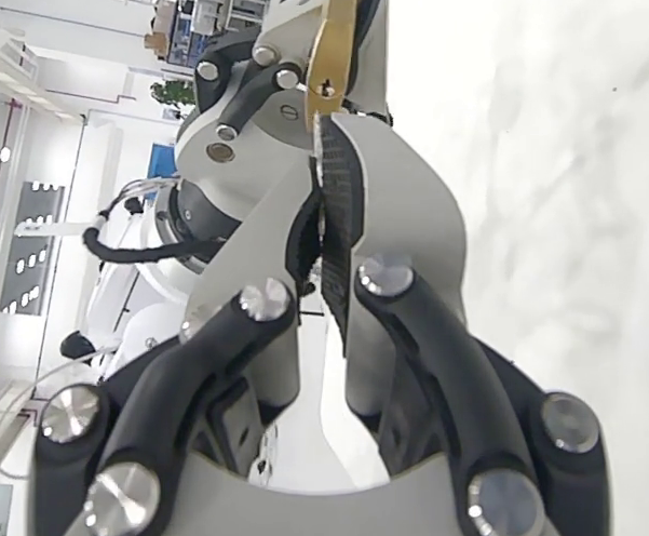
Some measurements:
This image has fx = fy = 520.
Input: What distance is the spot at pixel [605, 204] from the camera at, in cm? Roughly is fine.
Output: 27
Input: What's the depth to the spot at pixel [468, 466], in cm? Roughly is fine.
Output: 8
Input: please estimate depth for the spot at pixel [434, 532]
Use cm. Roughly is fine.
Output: 7
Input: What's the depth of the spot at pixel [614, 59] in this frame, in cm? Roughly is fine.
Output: 26
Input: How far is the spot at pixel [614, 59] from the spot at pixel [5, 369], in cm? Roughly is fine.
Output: 815
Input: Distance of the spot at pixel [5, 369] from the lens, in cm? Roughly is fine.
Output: 698
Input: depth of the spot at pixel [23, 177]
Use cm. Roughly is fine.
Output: 660
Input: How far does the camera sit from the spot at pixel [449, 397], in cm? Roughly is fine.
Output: 9
